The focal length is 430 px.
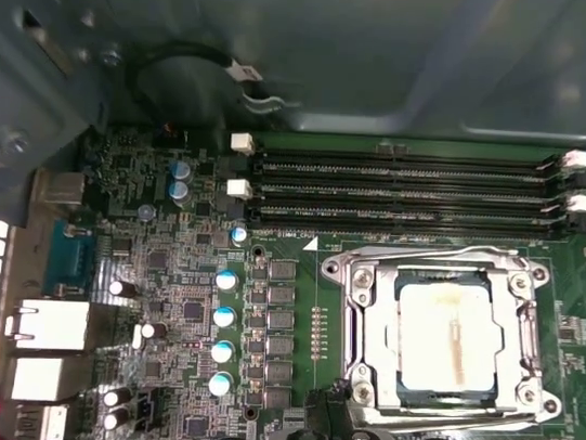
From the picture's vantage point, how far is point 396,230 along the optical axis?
0.632ft

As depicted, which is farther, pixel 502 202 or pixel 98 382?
pixel 502 202

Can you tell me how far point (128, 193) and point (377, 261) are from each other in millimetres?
115

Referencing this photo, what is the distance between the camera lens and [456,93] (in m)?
0.171

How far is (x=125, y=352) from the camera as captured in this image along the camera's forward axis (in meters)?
0.177

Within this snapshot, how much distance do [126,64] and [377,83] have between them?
0.304 feet

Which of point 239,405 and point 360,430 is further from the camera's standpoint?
point 239,405

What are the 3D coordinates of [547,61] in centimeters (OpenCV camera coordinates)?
(8.9, -5.5, 14.8)

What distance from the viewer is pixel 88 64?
0.470 feet

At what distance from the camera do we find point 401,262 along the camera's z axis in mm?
186

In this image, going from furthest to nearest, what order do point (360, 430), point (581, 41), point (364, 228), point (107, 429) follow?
1. point (364, 228)
2. point (107, 429)
3. point (581, 41)
4. point (360, 430)

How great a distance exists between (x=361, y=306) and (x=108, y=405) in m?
0.107

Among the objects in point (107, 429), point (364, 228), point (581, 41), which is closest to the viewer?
point (581, 41)

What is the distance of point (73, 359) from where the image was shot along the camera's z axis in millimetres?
157

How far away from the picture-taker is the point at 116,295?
173 mm

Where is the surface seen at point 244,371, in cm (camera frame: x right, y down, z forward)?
(-2.0, 6.3, 17.7)

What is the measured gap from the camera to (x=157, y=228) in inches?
7.50

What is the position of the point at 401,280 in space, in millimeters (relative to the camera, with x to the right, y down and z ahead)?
(47, 26, 184)

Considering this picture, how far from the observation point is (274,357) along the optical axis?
17.7 cm

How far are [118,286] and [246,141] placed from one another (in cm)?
7.9

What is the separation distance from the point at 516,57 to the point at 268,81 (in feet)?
0.296

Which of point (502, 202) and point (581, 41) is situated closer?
point (581, 41)

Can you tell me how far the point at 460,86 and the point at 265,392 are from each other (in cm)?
14.3
